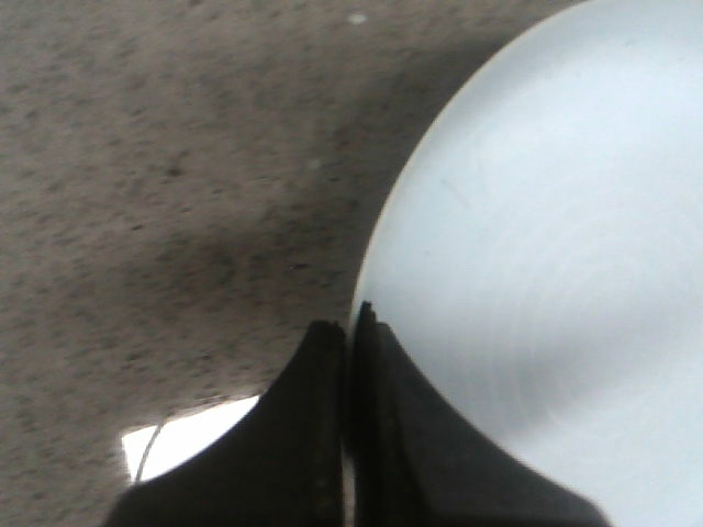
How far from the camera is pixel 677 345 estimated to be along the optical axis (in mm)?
183

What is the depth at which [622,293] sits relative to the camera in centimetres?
17.6

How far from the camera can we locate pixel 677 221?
17.6 centimetres

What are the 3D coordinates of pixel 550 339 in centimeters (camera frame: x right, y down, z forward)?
(6.3, 3.2, 17.2)

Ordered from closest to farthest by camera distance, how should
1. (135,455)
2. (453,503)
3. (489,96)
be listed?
(453,503) < (489,96) < (135,455)

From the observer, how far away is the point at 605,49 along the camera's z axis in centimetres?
16.2

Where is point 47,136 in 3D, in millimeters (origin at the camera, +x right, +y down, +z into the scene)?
(-113, -38, 201)

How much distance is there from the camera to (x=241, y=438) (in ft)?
0.24

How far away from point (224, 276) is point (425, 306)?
8.3cm

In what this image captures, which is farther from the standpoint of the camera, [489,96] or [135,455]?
[135,455]

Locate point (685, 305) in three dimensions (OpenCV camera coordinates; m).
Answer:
(0.112, 0.022, 0.182)

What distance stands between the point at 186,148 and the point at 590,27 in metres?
0.14

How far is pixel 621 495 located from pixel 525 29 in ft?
0.58

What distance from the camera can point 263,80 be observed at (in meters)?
0.21

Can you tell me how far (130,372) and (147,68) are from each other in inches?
4.48

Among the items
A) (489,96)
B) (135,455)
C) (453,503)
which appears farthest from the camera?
(135,455)

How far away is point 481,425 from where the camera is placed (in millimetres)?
168

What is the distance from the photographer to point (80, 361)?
19.7 cm

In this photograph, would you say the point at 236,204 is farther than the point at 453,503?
Yes

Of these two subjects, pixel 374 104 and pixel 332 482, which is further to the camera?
pixel 374 104

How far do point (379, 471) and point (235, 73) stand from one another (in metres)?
0.17

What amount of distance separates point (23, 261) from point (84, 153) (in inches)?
1.77

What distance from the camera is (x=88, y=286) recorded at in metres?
0.20
